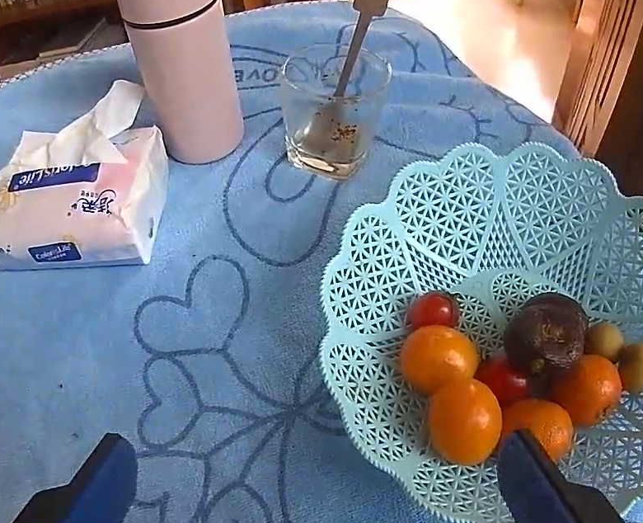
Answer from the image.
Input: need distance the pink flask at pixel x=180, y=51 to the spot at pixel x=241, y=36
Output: 0.164 m
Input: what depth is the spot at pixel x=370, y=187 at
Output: 0.343 m
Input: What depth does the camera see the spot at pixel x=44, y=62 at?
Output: 1.138 m
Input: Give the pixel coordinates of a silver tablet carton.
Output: not in the image
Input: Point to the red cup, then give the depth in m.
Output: no red cup in view
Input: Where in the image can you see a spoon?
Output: x=363, y=26
